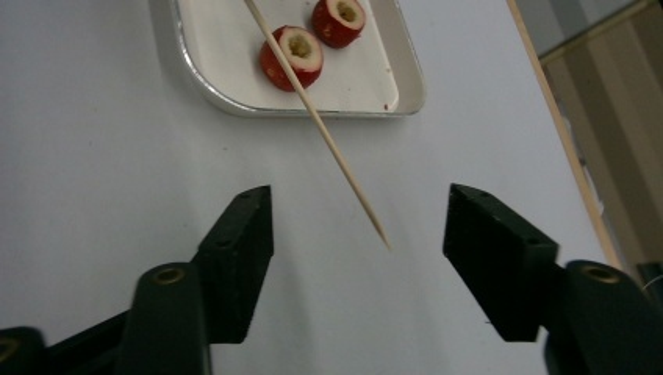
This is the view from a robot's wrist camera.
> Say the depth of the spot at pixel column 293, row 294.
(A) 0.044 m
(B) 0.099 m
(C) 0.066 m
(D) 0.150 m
(D) 0.150 m
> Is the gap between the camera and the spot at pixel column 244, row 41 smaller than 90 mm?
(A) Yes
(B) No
(B) No
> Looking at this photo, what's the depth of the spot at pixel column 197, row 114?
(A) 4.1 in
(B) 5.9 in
(B) 5.9 in
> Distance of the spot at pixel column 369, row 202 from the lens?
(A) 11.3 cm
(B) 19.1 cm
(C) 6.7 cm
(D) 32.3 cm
(B) 19.1 cm
